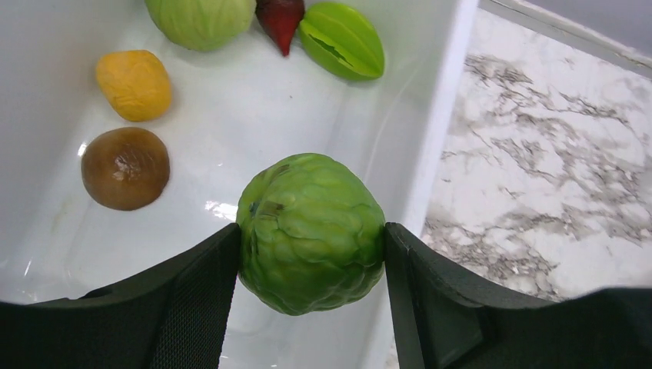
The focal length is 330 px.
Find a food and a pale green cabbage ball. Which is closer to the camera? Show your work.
Food: at (311, 217), depth ~ 12.1 cm
Pale green cabbage ball: at (200, 23), depth ~ 28.8 cm
Compare the depths: 12.1 < 28.8
Closer to the camera: food
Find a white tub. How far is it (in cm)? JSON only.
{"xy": [264, 108], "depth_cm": 35.3}
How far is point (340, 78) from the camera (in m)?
0.371
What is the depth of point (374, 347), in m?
0.193
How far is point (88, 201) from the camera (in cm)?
31.1
